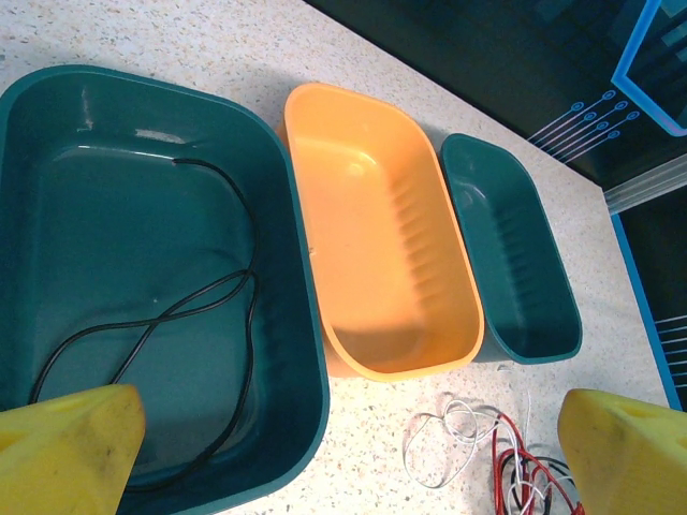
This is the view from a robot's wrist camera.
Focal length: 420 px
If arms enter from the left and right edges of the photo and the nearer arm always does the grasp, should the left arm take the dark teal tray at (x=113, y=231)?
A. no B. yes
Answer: B
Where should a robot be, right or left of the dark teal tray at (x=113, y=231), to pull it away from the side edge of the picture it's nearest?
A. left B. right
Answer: B
